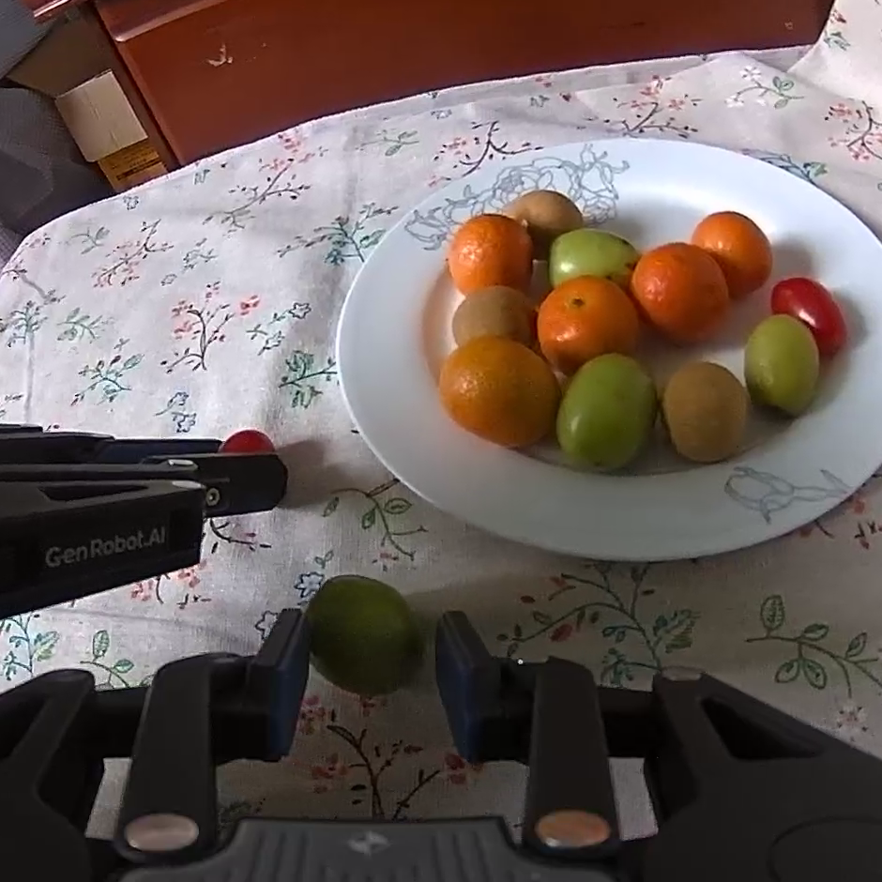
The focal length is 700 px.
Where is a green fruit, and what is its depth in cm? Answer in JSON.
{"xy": [367, 645], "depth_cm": 14.1}
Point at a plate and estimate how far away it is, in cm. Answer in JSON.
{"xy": [874, 396], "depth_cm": 16.7}
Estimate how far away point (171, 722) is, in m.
0.077
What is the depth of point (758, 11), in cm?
26.9
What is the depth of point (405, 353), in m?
0.239
